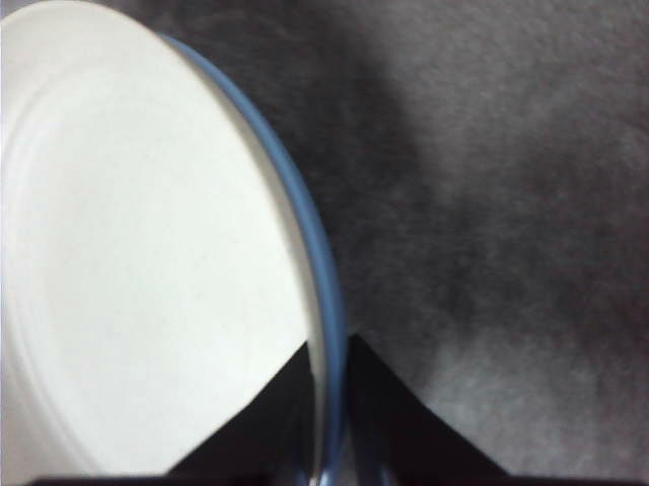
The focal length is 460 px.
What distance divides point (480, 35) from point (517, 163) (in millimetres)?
32

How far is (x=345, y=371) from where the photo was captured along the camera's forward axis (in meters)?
0.103

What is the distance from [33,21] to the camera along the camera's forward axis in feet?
0.476

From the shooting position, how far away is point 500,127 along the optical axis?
111mm

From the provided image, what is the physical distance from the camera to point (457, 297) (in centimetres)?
12.2

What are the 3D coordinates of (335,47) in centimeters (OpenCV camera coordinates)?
(0.1, -5.6, 13.2)

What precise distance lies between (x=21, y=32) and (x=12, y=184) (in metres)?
0.073

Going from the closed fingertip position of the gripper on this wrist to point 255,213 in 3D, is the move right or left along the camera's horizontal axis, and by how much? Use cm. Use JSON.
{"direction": "left", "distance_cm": 2.5}

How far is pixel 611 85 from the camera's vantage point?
0.098m

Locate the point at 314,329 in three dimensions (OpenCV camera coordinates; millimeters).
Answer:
(-4, 20, 104)

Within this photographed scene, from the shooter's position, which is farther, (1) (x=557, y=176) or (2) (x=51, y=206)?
(2) (x=51, y=206)

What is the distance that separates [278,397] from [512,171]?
0.247ft

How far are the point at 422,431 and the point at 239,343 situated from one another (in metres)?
0.087

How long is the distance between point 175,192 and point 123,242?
3.7 cm

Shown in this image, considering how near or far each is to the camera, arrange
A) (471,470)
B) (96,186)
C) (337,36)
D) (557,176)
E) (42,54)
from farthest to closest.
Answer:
(96,186) → (42,54) → (337,36) → (557,176) → (471,470)

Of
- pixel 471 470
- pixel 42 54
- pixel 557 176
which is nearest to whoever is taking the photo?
pixel 471 470

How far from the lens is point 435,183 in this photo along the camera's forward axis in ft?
0.398

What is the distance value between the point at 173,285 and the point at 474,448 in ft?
0.403

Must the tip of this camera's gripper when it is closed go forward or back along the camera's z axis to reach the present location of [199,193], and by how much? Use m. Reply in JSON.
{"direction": "forward", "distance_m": 0.027}

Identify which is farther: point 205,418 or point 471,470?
point 205,418

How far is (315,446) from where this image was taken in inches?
3.93

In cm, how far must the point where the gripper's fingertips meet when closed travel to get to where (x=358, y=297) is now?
2.1

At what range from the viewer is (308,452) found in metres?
0.096

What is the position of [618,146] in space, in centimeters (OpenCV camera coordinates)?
(6.2, -2.1, 9.9)

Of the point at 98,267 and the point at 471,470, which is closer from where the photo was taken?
the point at 471,470

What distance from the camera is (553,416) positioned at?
0.113m

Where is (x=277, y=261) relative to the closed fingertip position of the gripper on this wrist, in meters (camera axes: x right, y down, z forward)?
(-0.017, -0.024, 0.013)
